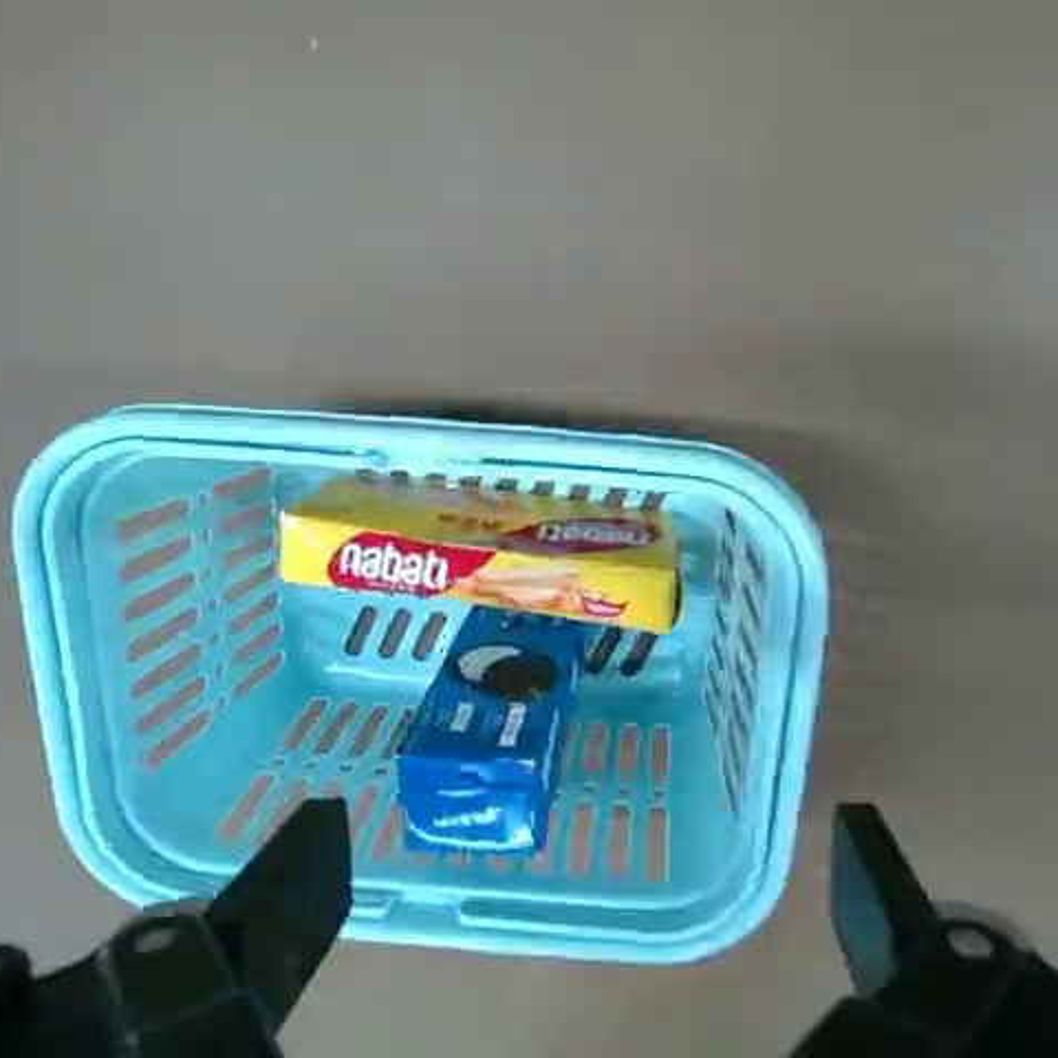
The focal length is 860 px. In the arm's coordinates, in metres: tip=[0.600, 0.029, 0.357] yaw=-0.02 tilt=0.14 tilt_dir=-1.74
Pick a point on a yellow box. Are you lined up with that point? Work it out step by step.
Yellow box: pixel (481, 569)
Going straight down, the gripper lands at: (649, 466)
Gap right in the picture ≈ -0.079 m
Gap up in the picture ≈ -0.034 m
Picture right, in the arm's axes = (cos(yaw), sin(yaw)) = (cos(-0.02), sin(-0.02)) = (1.000, -0.020)
Picture up, in the arm's axes = (-sin(yaw), cos(yaw)) = (0.020, 1.000)
Move = gap right × picture right + gap up × picture up = -0.079 × (1.000, -0.020) + (-0.034) × (0.020, 1.000) = (-0.080, -0.032) m
New position = tip + move = (0.600, 0.029) + (-0.080, -0.032) = (0.520, -0.003) m
Distance to move = √((-0.080)² + (-0.032)²) = 0.086 m
Lined up (within 0.02 m)? 0.086 ≥ 0.02, so no
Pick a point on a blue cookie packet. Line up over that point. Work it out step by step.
Blue cookie packet: pixel (477, 737)
Going straight down, the gripper lands at: (649, 466)
Gap right in the picture ≈ -0.071 m
Gap up in the picture ≈ -0.090 m
Picture right, in the arm's axes = (cos(yaw), sin(yaw)) = (cos(-0.02), sin(-0.02)) = (1.000, -0.020)
Picture up, in the arm's axes = (-sin(yaw), cos(yaw)) = (0.020, 1.000)
Move = gap right × picture right + gap up × picture up = -0.071 × (1.000, -0.020) + (-0.090) × (0.020, 1.000) = (-0.073, -0.089) m
New position = tip + move = (0.600, 0.029) + (-0.073, -0.089) = (0.527, -0.060) m
Distance to move = √((-0.073)² + (-0.089)²) = 0.115 m
Lined up before the move (within 0.02 m)? 0.115 ≥ 0.02, so no
